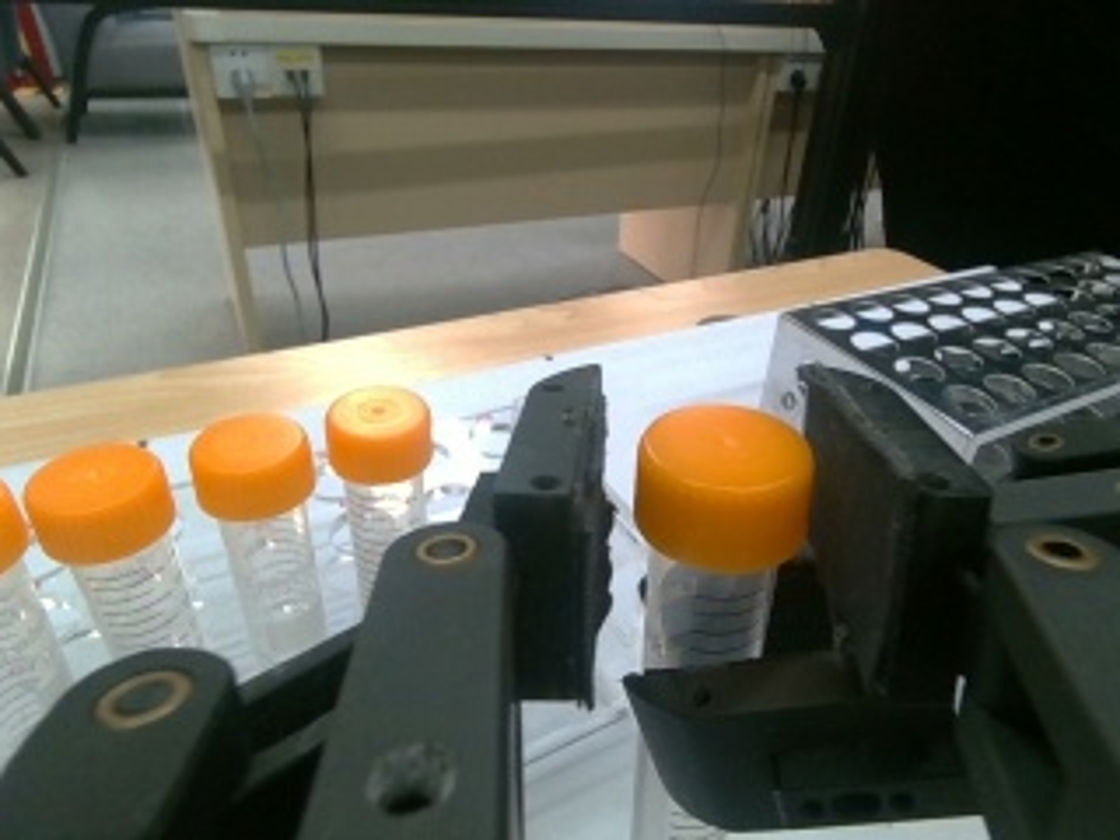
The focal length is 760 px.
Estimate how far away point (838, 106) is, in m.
1.394
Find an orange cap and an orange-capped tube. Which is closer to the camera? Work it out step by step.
Orange cap: pixel (722, 509), depth ≈ 9.3 cm
Orange-capped tube: pixel (383, 446), depth ≈ 14.8 cm
Compare the depths: 9.3 < 14.8
Answer: orange cap
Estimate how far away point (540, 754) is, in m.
0.225
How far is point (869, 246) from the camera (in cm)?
164.0
